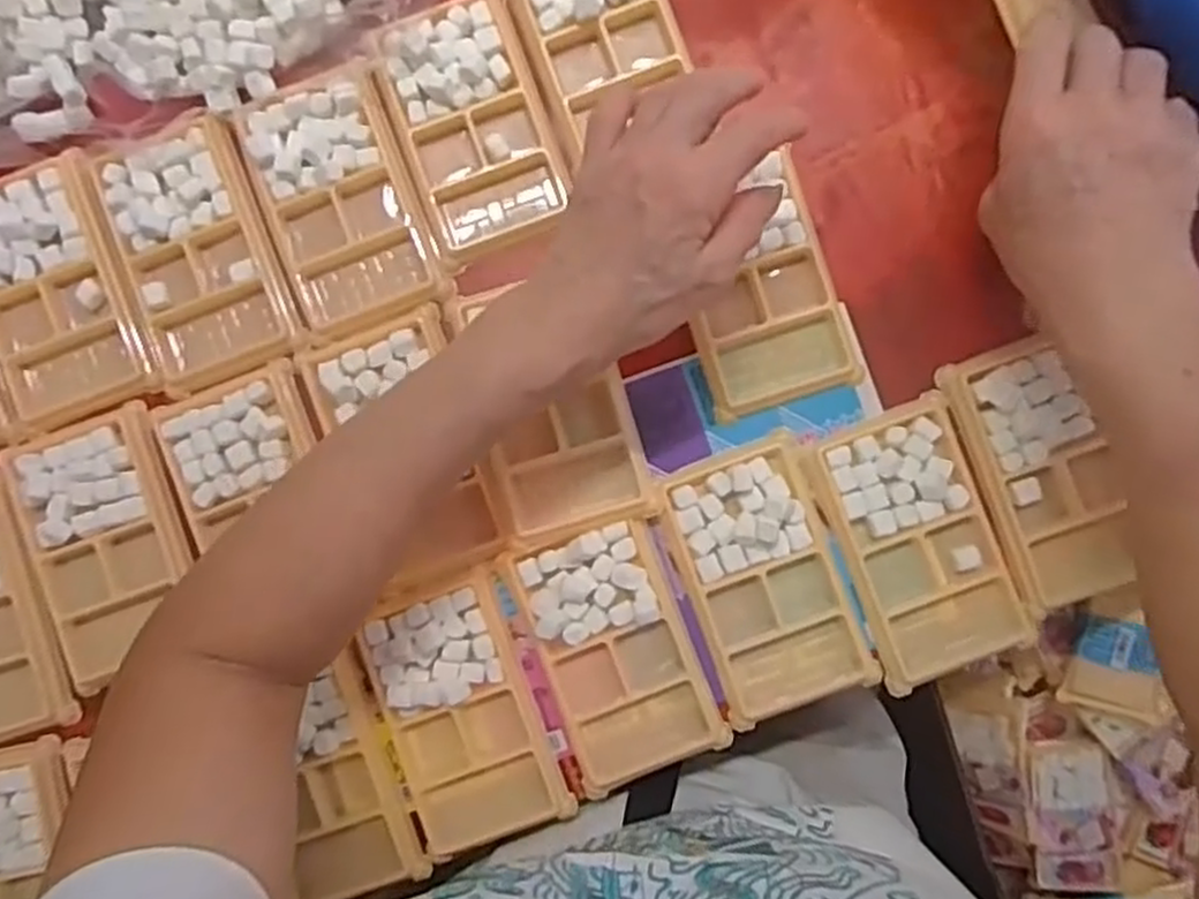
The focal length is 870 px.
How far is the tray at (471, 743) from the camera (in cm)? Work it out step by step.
Edges: (412, 593), (507, 835)
Actual size ≈ 13.5 cm
Apparent size = sqrt((507 - 412)^2 + (835 - 593)^2) = 260 px
Distance = focal length * actual size / apparent size = 870 * 13.5 / 260 = 45.2 cm
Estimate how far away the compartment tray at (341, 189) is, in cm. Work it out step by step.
Edges: (294, 84), (382, 320)
Actual size ≈ 13.5 cm
Apparent size = sqrt((382 - 294)^2 + (320 - 84)^2) = 252 px
Distance = focal length * actual size / apparent size = 870 * 13.5 / 252 = 46.6 cm
